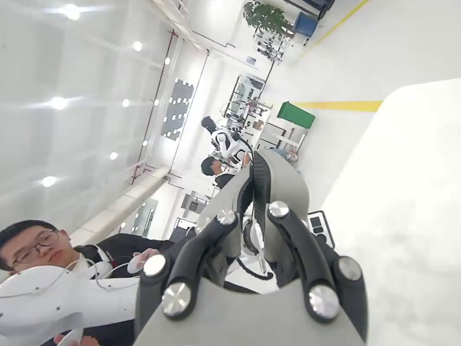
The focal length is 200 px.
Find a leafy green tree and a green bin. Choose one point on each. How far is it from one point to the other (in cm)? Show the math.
Leafy green tree: at (261, 15), depth ≈ 467.0 cm
Green bin: at (290, 113), depth ≈ 264.1 cm
Offset across the image ≈ 289.4 cm
Depth offset = 467.0 − 264.1 = 202.9 cm
Distance = √(offset across the image² + depth offset²) = √(289.4² + 202.9²) = 353.4 cm
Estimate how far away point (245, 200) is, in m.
0.11
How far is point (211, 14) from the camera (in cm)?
616.0
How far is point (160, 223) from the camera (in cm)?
643.6
